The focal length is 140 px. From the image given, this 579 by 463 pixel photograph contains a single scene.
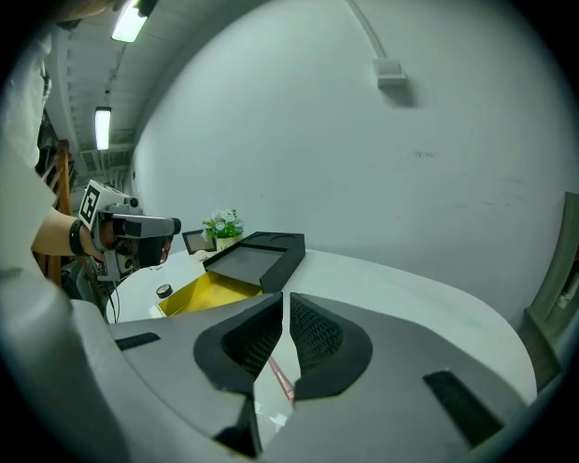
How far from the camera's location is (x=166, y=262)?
0.519m

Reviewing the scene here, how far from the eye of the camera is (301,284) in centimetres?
35.1

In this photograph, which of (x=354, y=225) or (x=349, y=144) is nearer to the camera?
(x=349, y=144)

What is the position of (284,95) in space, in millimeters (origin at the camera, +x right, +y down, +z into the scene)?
(-17, -503, 395)

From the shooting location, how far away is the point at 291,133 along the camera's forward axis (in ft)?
1.436

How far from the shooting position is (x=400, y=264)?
41.4 centimetres

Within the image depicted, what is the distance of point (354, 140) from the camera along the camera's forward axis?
36.4 centimetres

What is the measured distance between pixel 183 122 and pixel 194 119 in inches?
6.81

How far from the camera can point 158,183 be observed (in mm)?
1119

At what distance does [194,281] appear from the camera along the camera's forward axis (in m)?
0.313

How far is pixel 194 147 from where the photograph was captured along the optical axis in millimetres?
690

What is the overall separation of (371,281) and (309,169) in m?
0.392

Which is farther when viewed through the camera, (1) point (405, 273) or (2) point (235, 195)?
(2) point (235, 195)

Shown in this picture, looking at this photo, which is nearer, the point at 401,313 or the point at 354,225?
the point at 401,313

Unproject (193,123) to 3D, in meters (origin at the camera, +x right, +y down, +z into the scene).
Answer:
(-0.598, -0.669, 0.637)

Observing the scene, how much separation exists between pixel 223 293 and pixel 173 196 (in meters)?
1.169

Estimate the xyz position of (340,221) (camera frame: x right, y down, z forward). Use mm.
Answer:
(175, -33, 468)

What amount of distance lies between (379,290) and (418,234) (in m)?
0.254

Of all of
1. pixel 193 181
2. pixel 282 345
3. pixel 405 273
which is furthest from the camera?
pixel 193 181

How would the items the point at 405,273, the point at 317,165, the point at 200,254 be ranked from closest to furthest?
the point at 405,273, the point at 317,165, the point at 200,254

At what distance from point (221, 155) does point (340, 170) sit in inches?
22.32

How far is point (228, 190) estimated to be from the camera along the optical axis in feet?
2.151

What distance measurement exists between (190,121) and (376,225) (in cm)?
118.4
